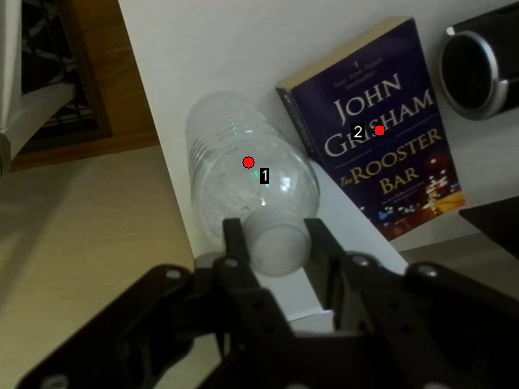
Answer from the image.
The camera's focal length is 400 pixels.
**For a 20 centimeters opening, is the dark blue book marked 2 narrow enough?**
Yes

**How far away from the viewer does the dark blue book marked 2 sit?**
33.4 centimeters

